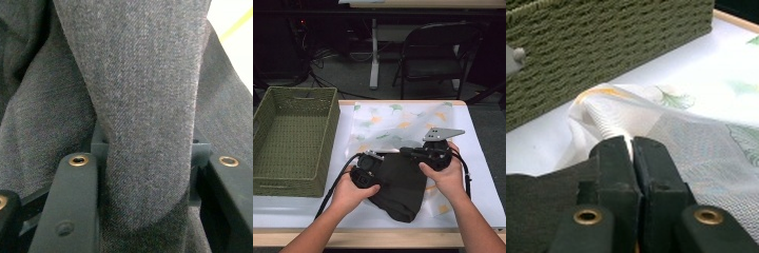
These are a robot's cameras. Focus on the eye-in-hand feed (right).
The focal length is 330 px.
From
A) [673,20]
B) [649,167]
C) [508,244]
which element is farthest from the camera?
[673,20]

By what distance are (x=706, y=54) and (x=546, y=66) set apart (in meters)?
0.203

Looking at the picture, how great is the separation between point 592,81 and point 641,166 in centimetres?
30.6

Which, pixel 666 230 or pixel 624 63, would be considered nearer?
pixel 666 230

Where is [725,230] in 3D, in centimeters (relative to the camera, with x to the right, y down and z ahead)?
(1.9, 2.1, 6.8)

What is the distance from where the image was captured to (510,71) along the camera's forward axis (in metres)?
0.139

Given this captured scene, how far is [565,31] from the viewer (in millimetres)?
327

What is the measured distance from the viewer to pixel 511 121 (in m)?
0.344

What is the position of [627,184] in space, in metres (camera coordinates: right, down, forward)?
(-0.001, 0.014, 0.080)

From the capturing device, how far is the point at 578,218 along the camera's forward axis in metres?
0.070

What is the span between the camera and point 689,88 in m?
0.375

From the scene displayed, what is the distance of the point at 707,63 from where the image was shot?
41.3cm

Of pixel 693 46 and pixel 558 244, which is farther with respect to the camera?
pixel 693 46

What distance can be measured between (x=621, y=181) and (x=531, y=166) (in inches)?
9.95

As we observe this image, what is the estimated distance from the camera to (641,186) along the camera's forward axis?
0.281ft

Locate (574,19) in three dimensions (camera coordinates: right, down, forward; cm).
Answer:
(-5.8, -10.5, 32.7)

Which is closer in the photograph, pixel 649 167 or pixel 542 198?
pixel 649 167

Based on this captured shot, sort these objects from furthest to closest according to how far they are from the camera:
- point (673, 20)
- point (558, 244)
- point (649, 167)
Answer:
point (673, 20), point (649, 167), point (558, 244)

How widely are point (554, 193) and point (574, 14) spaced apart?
0.693 ft

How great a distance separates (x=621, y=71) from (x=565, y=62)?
8.2cm

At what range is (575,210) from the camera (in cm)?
7.2

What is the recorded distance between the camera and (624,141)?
0.369 ft

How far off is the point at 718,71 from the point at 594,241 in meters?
0.362
